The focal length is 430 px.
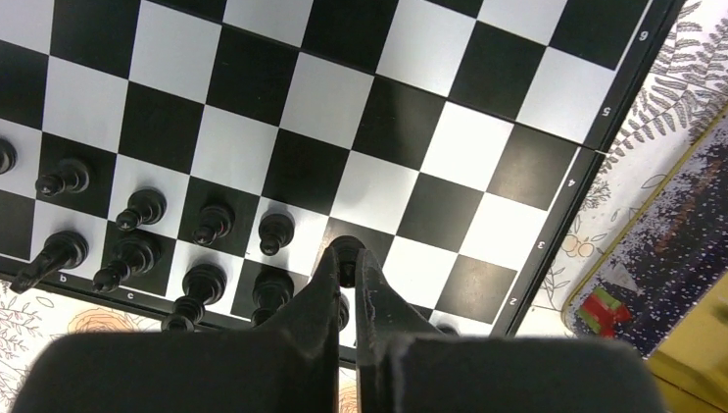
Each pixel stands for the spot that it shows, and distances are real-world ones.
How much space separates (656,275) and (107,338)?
21.6cm

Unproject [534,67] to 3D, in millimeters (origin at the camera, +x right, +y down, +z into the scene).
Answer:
(70, -57, 174)

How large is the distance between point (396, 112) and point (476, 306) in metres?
0.10

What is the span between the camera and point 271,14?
162 millimetres

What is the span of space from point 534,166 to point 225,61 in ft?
0.45

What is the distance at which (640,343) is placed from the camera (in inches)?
7.08

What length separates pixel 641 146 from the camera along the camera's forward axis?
0.672 ft

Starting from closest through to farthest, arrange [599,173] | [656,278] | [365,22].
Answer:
[365,22] < [656,278] < [599,173]

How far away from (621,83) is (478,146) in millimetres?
64

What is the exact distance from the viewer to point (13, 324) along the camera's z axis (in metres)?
0.22

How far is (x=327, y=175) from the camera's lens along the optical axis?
184 millimetres

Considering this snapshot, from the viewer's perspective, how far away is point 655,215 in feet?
0.67

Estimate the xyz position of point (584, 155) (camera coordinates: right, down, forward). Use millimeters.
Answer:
(97, -22, 188)

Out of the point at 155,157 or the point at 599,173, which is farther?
the point at 599,173

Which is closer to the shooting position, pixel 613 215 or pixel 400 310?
pixel 400 310

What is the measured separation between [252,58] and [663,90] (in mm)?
185

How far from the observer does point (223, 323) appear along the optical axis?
20.5 cm

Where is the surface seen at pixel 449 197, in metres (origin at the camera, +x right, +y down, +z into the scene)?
(0.038, -0.004, 0.190)

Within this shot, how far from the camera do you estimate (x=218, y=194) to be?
0.18 metres

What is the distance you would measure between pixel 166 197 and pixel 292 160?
0.192 ft

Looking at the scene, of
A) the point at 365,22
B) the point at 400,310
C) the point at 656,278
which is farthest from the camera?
the point at 656,278

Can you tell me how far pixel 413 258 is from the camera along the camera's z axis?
0.653 ft

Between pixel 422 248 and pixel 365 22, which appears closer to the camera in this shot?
pixel 365 22
